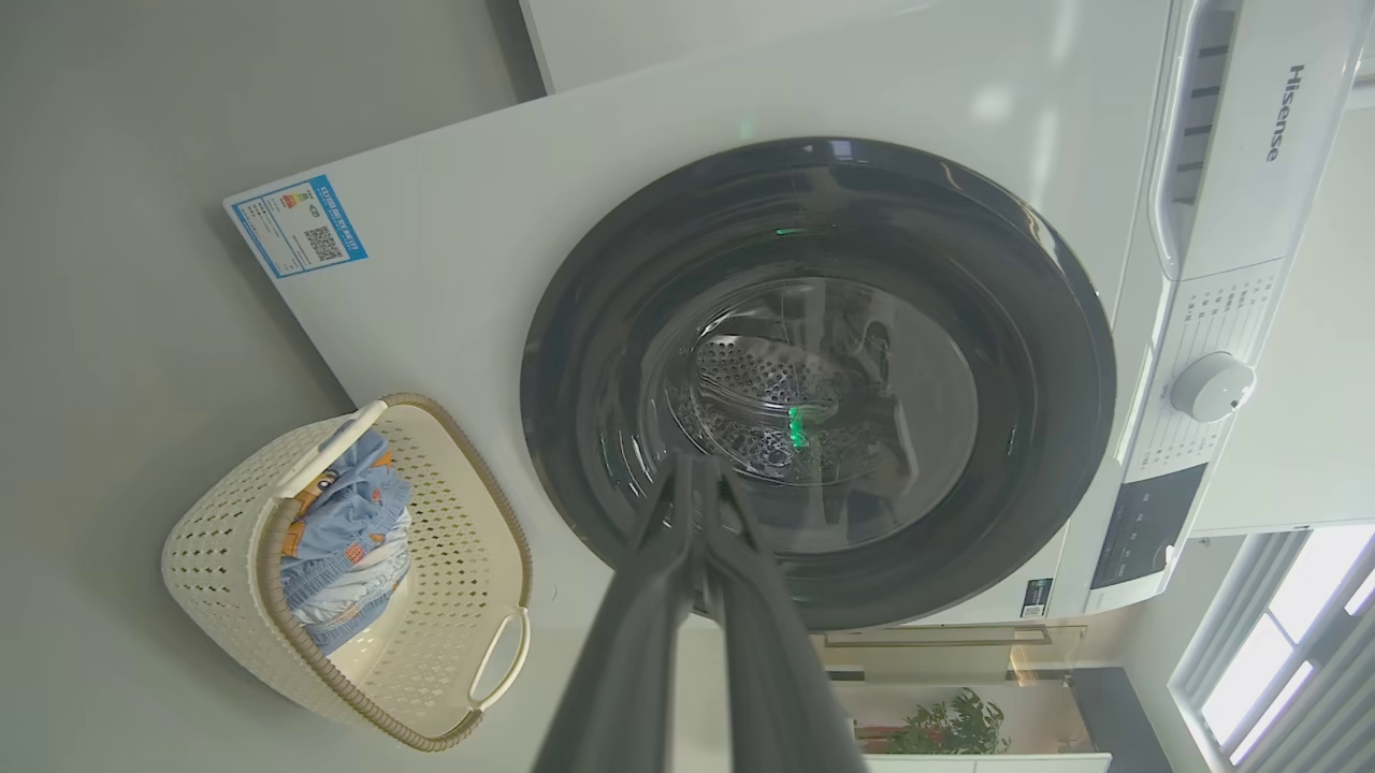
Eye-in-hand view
Between the small blue label seen at 293,218 and the basket, the greater distance from the camera belongs to the basket.
